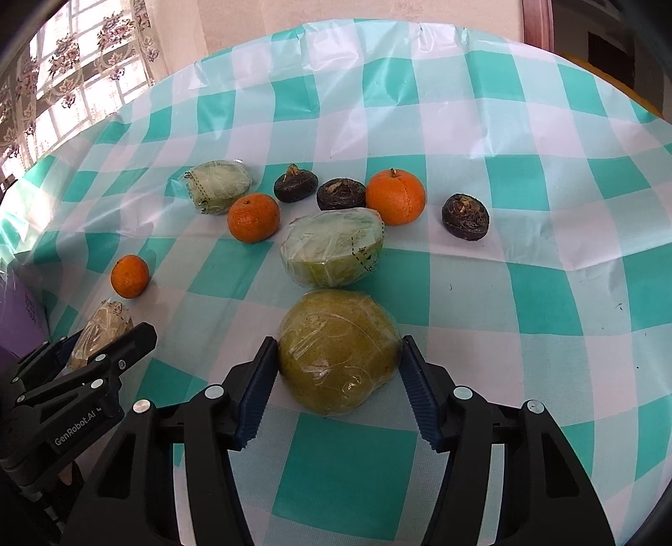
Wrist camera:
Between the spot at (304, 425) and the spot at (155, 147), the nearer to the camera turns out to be the spot at (304, 425).
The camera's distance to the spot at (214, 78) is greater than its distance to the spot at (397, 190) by 7 cm.
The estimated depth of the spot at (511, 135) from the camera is 17 cm.
